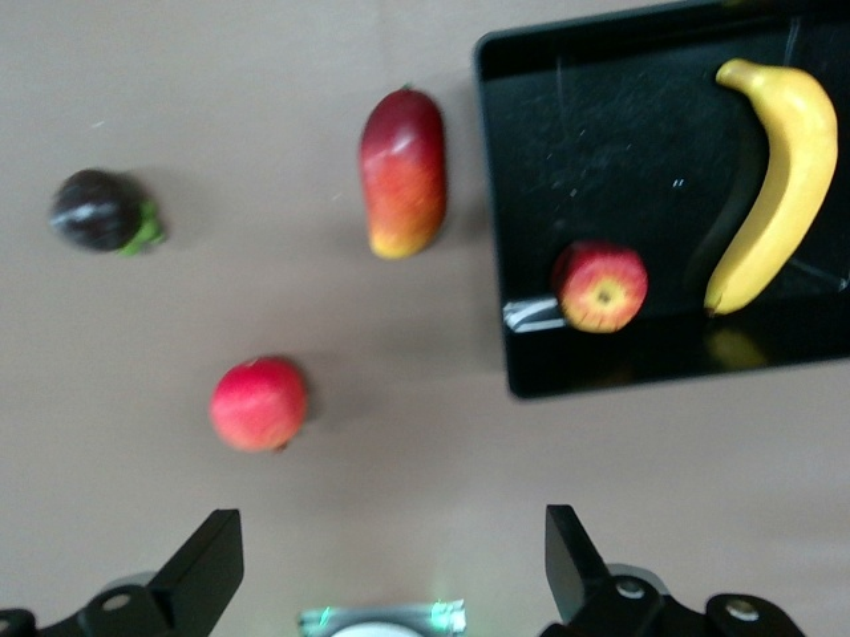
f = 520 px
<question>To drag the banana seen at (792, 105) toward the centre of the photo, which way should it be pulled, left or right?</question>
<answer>left</answer>
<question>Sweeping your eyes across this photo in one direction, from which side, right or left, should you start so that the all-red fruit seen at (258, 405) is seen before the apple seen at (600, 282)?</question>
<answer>left</answer>
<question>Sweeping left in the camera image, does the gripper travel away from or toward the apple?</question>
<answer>away from</answer>
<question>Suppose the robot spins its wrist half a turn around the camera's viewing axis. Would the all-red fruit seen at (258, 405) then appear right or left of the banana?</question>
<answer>right</answer>
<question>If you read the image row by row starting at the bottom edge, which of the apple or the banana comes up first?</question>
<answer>the apple</answer>
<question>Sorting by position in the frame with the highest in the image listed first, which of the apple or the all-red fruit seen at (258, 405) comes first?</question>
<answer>the apple</answer>
